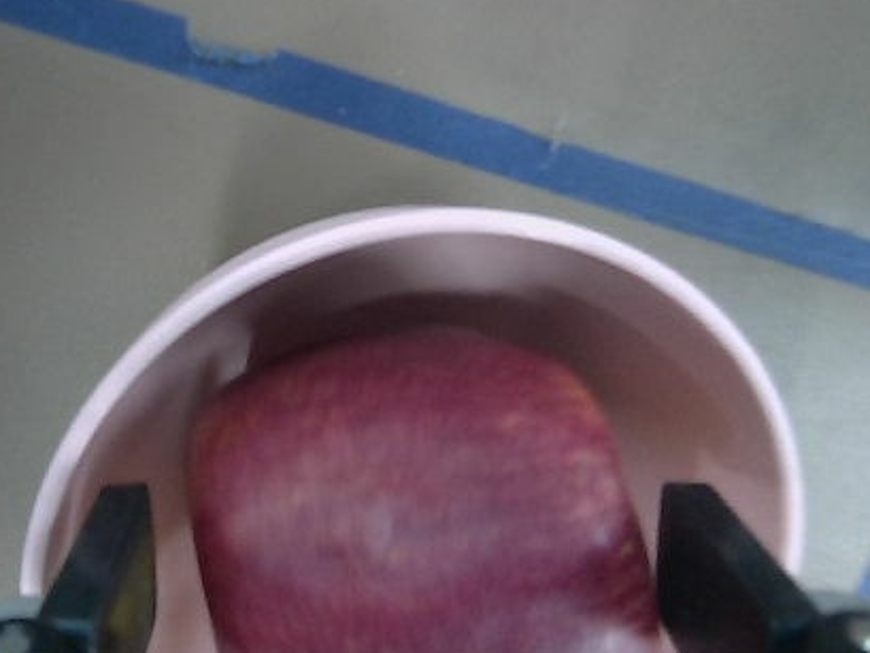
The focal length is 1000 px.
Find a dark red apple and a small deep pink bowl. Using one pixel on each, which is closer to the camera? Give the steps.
Dark red apple: pixel (422, 551), depth ≈ 14.5 cm
Small deep pink bowl: pixel (686, 392), depth ≈ 19.4 cm
Comparison: 14.5 < 19.4
Closer to the camera: dark red apple
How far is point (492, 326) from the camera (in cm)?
19.5
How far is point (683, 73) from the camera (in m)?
0.188
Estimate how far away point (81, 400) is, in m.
0.192
